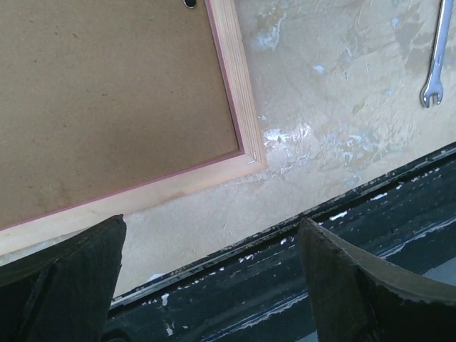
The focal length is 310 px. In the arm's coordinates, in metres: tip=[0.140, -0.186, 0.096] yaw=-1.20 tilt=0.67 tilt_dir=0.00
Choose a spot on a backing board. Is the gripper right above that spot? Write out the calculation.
Backing board: pixel (63, 107)
Spot straight below the gripper: (187, 187)
Error right in the image: about -0.074 m
Error up in the image: about 0.053 m
Image right, in the arm's axes = (cos(yaw), sin(yaw)) = (cos(-1.20), sin(-1.20)) = (0.362, -0.932)
Image up, in the arm's axes = (-sin(yaw), cos(yaw)) = (0.932, 0.362)
Move = error right * image right + error up * image up = -0.074 * (0.362, -0.932) + 0.053 * (0.932, 0.362) = (0.023, 0.088) m
Goal = tip + move = (0.140, -0.186) + (0.023, 0.088) = (0.163, -0.098) m
Distance to move = sqrt(0.023^2 + 0.088^2) = 0.091 m
Lined up (within 0.02 m)? 0.091 >= 0.02, so no
